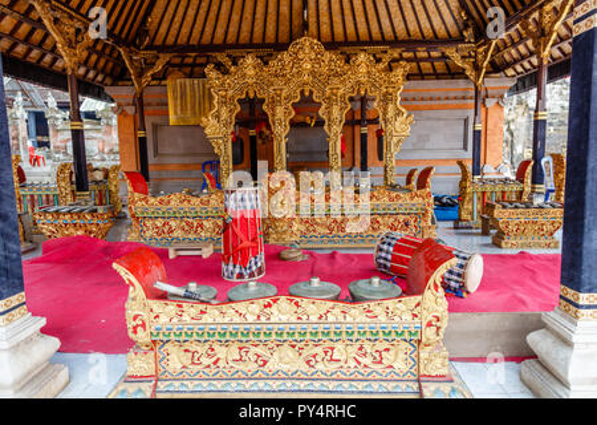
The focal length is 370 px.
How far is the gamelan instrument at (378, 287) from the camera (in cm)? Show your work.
Opposite edges: (348, 291), (399, 287)
True span ~ 30.2 cm
Span in pixels = sqrt((399 - 348)**2 + (291 - 287)**2) = 51 px
Distance = focal length * true span / span in pixels = 370 * 30.2 / 51 = 219.1 cm
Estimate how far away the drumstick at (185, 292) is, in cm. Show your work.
Opposite edges: (153, 284), (215, 303)
True span ~ 36.9 cm
Span in pixels = sqrt((215 - 153)**2 + (303 - 284)**2) = 65 px
Distance = focal length * true span / span in pixels = 370 * 36.9 / 65 = 210.0 cm
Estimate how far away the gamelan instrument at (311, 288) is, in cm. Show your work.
Opposite edges: (289, 287), (340, 291)
True span ~ 30.6 cm
Span in pixels = sqrt((340 - 289)**2 + (291 - 287)**2) = 51 px
Distance = focal length * true span / span in pixels = 370 * 30.6 / 51 = 222.0 cm
